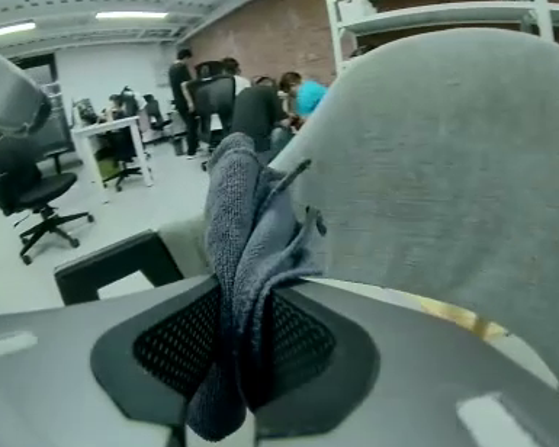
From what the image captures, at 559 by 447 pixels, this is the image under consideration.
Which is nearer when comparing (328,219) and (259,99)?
(328,219)

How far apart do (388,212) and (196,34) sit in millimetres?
5569

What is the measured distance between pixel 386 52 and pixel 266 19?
12.674 feet

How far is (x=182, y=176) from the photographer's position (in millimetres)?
2292

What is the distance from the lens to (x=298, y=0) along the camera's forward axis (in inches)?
84.42

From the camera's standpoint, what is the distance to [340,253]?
0.877 feet

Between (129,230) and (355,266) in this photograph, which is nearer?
(355,266)

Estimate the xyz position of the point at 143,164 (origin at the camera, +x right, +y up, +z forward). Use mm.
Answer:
(-1408, 564, 1943)

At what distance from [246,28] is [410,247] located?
14.115ft

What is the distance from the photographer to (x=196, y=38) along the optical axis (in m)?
3.535

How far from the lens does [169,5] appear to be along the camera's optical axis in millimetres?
2341

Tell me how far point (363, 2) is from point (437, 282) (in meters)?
2.572

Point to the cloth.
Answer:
(244, 225)

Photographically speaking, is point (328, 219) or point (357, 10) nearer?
point (328, 219)

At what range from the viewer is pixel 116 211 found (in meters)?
1.616

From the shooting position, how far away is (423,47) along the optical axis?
0.508 feet

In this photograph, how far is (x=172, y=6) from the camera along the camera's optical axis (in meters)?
2.450

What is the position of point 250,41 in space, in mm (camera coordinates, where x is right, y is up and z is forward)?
(-408, 3102, 2932)
